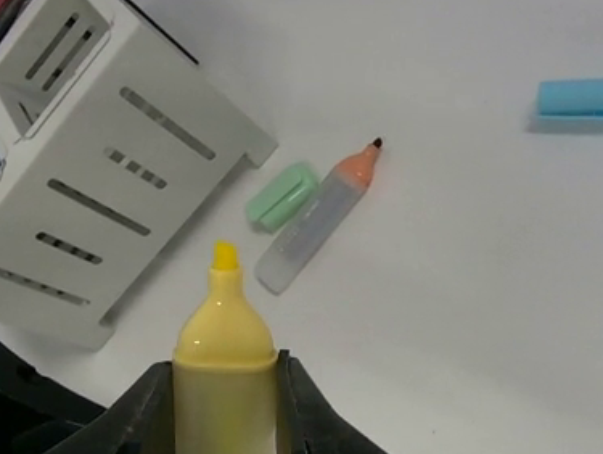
the white box near column 134, row 160 to the surface at column 124, row 124 straight line - 24 mm
the white box near column 134, row 160 z-depth - 353 mm
the surface at column 124, row 124 range from camera - 336 mm
estimated depth of the surface at column 177, row 15 - 516 mm
the surface at column 367, row 89 distance from viewpoint - 391 mm
camera-to-surface at column 266, row 313 distance - 367 mm
